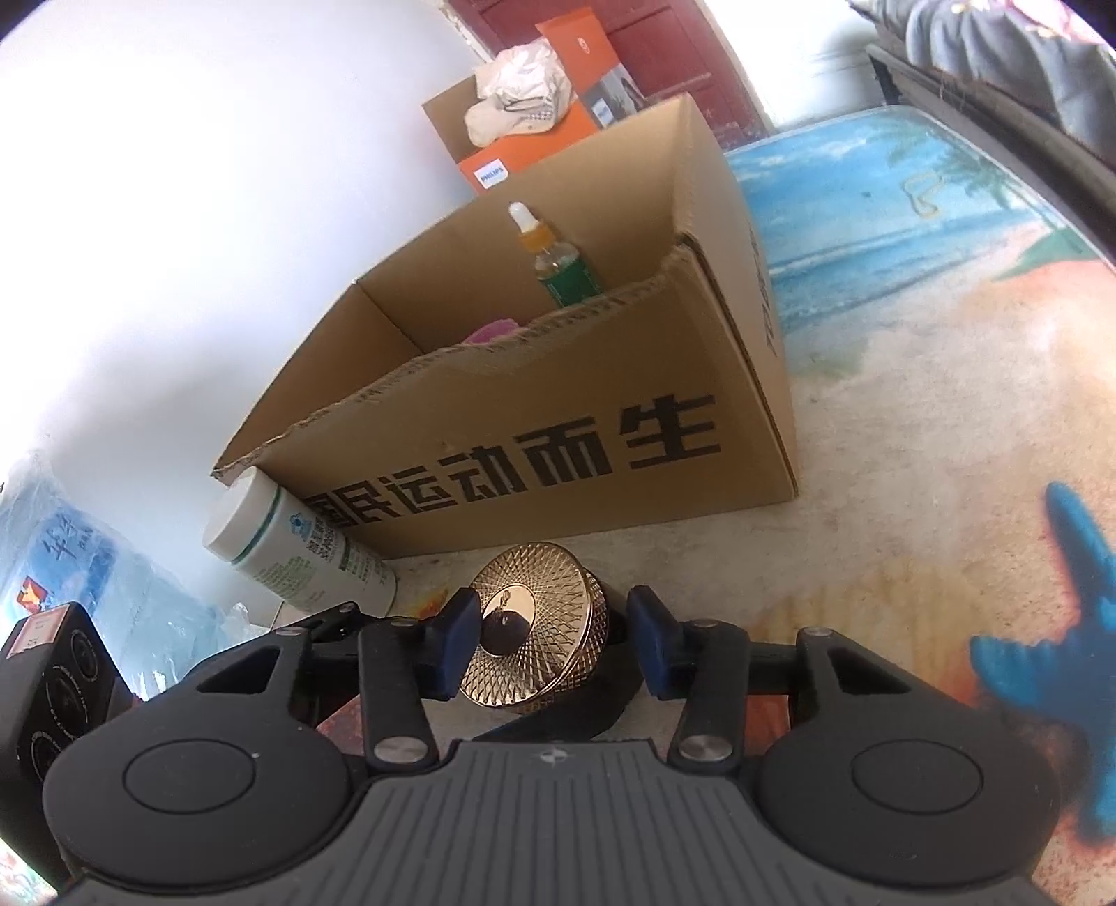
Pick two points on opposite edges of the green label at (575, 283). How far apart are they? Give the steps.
True size ≈ 2.8 cm
Edges: (552, 297), (591, 274)
Apparent size = √((591 − 552)² + (297 − 274)²) = 45 px
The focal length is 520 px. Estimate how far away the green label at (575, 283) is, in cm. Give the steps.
Distance = focal length × true size ÷ apparent size = 520 × 2.8 ÷ 45 = 32.4 cm
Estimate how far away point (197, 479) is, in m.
0.713
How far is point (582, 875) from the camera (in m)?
0.036
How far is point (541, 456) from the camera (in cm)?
17.9
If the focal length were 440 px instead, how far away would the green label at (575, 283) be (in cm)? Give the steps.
Distance = focal length × true size ÷ apparent size = 440 × 2.8 ÷ 45 = 27.4 cm
